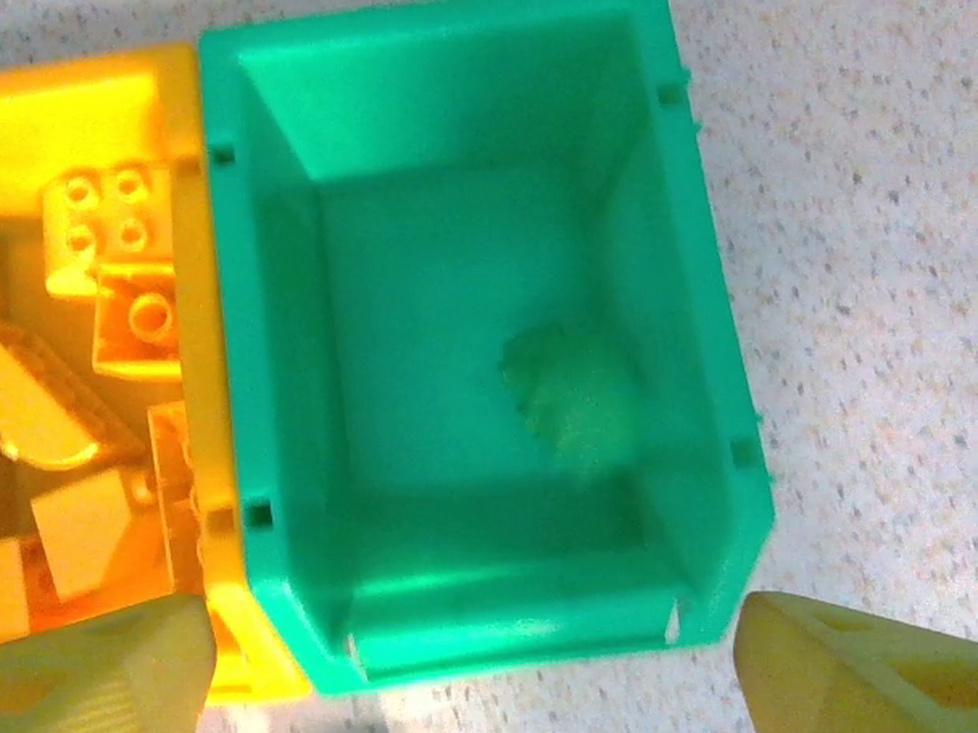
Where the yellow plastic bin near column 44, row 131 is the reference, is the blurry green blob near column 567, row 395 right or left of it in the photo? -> right
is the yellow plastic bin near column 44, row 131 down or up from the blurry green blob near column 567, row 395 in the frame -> up
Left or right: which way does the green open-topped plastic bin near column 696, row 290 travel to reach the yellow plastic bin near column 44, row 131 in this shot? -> left
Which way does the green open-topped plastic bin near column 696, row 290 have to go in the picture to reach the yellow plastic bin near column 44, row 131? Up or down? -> up
